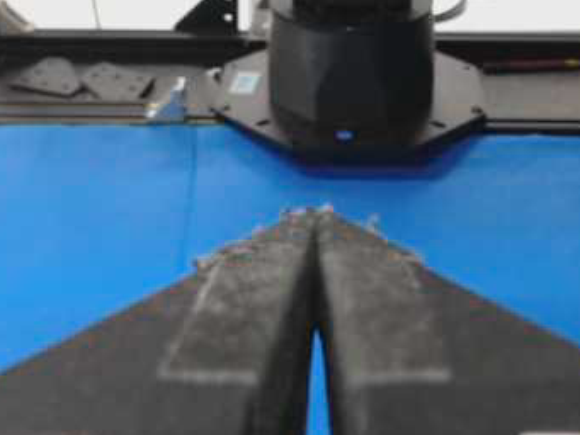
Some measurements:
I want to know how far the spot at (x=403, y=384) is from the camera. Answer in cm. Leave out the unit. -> 8.8
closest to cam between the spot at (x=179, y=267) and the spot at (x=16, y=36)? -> spot at (x=179, y=267)
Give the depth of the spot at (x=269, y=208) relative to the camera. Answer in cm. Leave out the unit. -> 70.0
